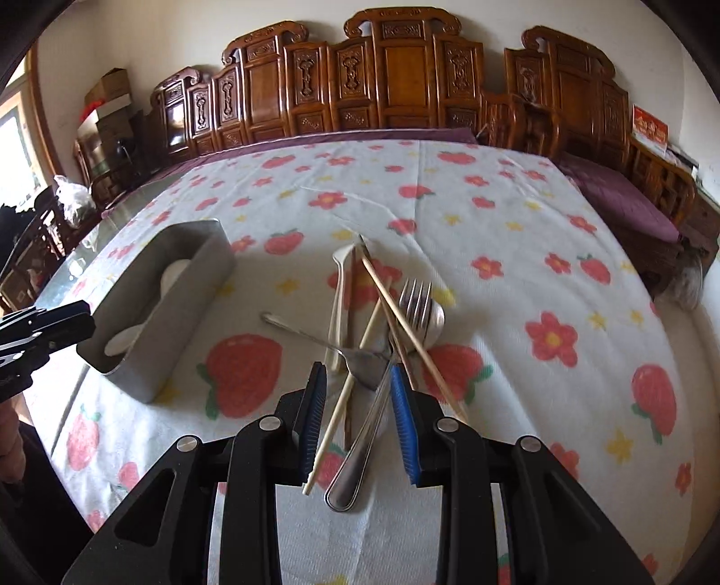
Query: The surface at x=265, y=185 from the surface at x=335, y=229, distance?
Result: approximately 0.234 m
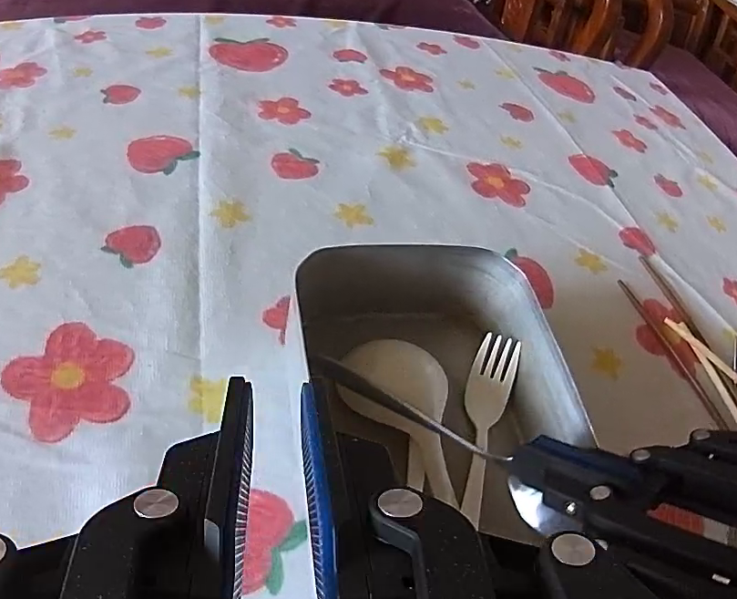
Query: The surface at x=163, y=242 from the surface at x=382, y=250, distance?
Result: approximately 0.138 m
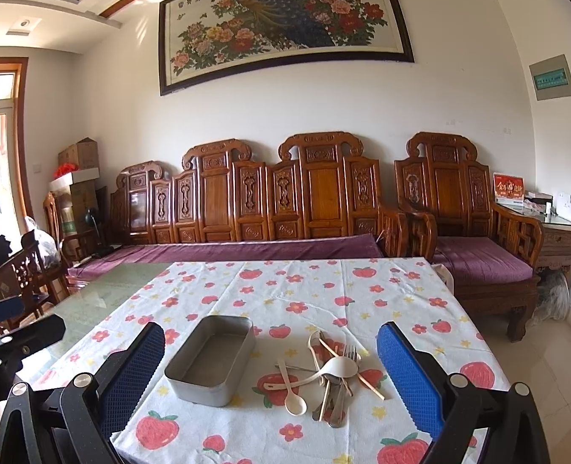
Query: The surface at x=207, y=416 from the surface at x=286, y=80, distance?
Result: approximately 1.744 m
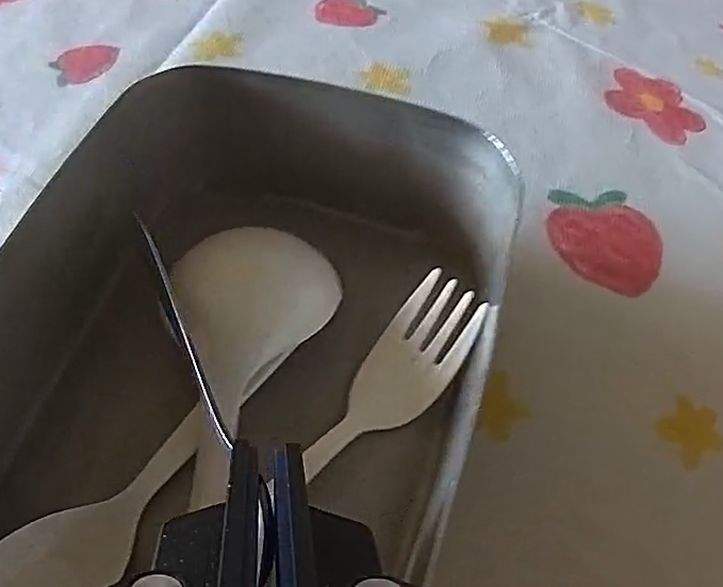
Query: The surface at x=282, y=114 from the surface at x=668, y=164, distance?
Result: approximately 0.178 m
